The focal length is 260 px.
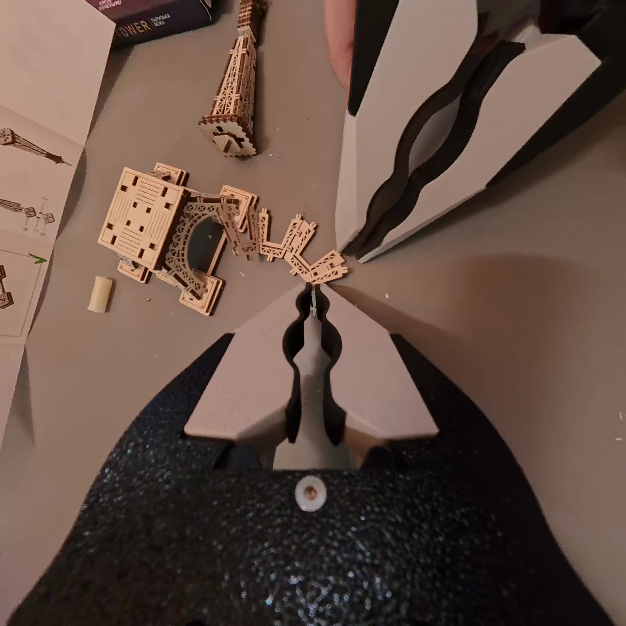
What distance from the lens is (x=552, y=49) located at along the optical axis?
0.077 metres

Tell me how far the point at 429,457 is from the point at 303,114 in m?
0.190

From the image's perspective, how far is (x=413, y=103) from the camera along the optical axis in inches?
3.43

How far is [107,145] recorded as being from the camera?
7.97 inches

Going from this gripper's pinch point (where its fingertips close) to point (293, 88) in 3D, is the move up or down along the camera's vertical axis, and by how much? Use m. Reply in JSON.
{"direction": "up", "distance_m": 0.127}

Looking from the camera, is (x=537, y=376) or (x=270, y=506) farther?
(x=537, y=376)

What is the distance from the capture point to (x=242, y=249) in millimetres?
162

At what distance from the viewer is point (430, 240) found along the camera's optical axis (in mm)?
142

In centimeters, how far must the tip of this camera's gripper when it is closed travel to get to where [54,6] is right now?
25.1

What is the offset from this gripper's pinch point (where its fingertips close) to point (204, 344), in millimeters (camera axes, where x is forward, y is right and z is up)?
(22, -72, -36)

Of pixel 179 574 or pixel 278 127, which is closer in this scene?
pixel 179 574

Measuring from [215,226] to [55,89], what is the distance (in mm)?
157

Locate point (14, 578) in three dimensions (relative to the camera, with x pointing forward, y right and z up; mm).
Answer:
(207, -236, -210)

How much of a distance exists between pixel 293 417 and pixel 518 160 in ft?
0.400

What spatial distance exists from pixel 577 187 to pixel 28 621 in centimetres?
21.7

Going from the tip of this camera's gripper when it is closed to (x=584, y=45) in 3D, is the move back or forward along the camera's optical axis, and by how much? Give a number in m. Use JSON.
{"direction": "back", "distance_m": 0.076}

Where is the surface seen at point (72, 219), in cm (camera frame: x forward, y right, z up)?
(20.9, -19.1, 7.5)

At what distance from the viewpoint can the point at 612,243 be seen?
122 millimetres

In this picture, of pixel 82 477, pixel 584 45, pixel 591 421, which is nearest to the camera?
pixel 584 45

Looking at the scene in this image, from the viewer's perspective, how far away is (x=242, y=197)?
0.165m

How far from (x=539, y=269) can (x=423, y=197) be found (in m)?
0.072

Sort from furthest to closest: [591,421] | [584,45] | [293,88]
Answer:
[293,88] → [591,421] → [584,45]

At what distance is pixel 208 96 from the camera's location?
0.181m

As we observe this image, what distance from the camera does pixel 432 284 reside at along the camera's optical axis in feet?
0.462

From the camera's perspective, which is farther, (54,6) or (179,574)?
(54,6)

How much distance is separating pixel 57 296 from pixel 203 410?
8.96 inches

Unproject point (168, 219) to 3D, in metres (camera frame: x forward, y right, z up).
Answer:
(0.140, -0.077, 0.050)
